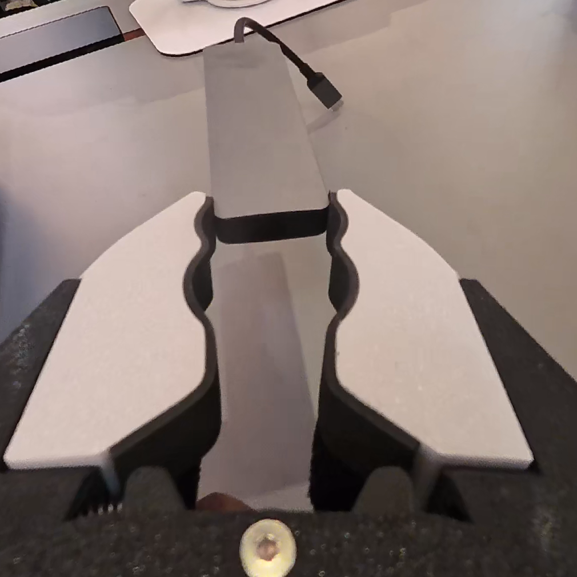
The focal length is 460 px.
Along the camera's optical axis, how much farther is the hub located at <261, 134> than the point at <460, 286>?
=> Looks like 1.9 inches.
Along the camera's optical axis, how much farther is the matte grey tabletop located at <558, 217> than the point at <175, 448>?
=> Looks like 6.0 inches.
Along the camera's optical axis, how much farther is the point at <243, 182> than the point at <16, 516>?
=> Looks like 2.7 inches.
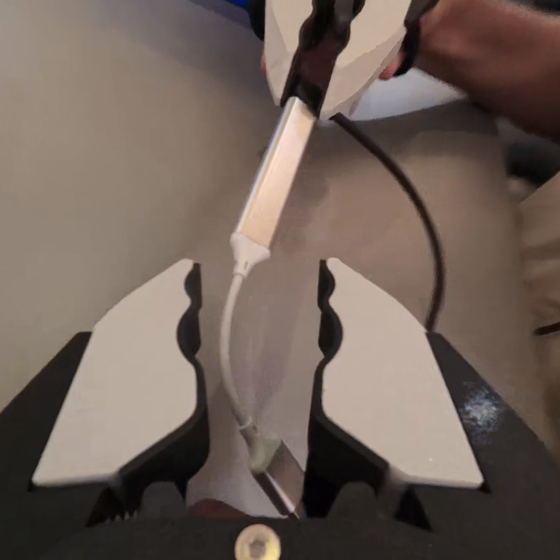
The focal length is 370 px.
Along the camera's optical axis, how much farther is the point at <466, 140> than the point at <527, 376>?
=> Looks like 4.2 inches.
